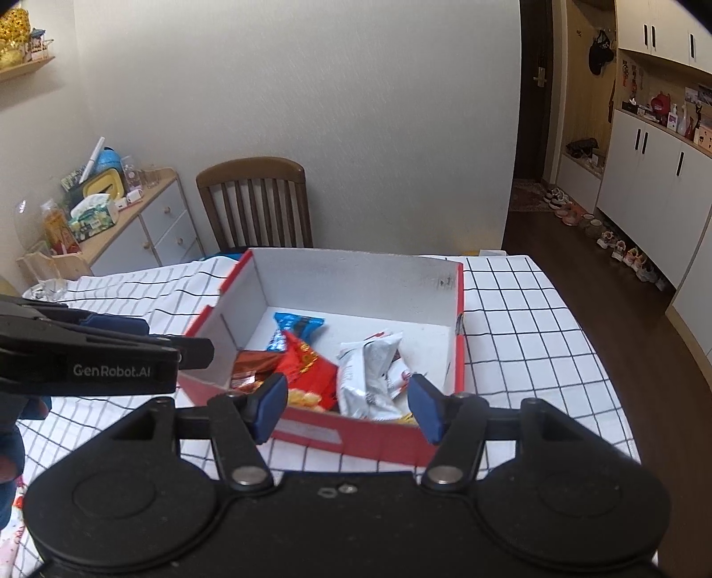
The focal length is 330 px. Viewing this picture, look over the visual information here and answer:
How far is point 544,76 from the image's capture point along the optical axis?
1.908 metres

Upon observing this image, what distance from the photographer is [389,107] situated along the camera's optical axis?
0.952 m

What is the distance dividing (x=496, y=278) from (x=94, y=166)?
4.254 feet

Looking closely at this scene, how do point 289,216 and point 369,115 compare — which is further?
point 289,216

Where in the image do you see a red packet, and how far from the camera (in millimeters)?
(307, 365), 321 millimeters

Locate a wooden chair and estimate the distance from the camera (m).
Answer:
(258, 200), 1.154 m

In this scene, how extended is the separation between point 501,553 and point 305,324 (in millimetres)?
392

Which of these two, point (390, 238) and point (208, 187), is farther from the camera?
point (390, 238)

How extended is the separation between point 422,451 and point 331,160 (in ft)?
3.408

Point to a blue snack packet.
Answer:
[296,329]

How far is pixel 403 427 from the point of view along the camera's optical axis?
0.762 feet

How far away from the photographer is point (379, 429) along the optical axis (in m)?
0.243

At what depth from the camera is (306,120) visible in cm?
98.2

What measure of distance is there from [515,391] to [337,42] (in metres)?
1.051

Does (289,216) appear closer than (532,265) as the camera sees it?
No

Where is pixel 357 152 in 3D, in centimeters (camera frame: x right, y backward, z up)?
(2.8, -106.0, 51.9)

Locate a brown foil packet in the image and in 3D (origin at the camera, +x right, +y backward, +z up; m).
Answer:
(252,367), at (-0.105, -0.342, -0.069)

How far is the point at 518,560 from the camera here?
0.111 ft

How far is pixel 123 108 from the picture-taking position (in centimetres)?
87.1

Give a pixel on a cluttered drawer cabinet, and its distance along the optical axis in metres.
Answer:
(134,222), 0.835 metres

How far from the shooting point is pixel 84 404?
1.207 feet

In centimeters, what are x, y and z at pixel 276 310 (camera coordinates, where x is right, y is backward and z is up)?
(-10.9, -48.8, -1.0)

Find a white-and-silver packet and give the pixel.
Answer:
(370, 378)
